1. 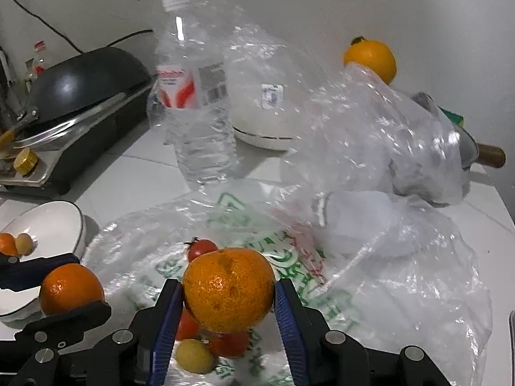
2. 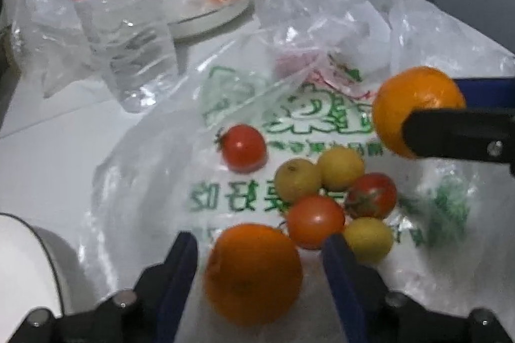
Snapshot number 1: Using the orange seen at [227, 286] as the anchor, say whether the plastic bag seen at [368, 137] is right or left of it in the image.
Right.

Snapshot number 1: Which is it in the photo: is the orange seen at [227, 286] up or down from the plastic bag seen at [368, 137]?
Down.

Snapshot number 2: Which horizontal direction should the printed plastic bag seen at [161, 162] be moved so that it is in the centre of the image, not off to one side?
Right.

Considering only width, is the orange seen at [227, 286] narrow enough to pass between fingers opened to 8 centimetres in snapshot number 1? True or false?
True.

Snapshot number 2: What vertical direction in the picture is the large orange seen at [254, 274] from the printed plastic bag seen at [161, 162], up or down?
Down.

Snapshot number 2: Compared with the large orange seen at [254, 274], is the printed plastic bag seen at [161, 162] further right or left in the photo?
Left.

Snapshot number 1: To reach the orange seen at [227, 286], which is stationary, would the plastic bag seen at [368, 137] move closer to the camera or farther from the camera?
Closer.

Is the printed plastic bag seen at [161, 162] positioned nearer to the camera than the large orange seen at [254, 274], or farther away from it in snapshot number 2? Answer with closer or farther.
Farther.

